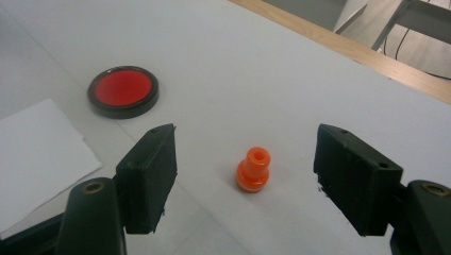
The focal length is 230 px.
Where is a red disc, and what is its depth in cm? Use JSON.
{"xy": [124, 86], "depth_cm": 23.7}
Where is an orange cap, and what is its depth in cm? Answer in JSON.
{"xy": [252, 172], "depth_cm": 17.2}
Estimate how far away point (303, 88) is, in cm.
27.9
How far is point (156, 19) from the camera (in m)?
0.353
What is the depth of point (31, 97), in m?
0.233
